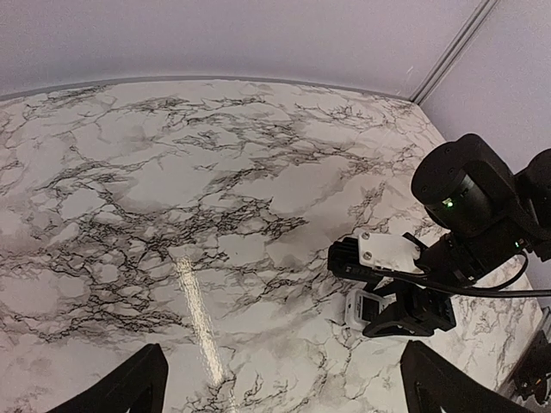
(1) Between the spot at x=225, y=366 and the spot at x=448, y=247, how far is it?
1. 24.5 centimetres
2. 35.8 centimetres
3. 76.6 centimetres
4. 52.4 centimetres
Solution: 1
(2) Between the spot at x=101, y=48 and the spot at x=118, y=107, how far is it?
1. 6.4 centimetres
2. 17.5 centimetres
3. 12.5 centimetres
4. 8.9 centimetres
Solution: 3
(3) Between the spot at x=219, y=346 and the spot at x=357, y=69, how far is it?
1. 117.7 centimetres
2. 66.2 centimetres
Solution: 2
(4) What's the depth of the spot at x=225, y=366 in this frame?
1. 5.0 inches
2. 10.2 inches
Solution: 2
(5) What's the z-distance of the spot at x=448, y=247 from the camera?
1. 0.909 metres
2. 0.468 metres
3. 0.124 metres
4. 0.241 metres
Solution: 4
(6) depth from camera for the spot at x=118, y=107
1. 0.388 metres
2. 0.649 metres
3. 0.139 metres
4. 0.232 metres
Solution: 1
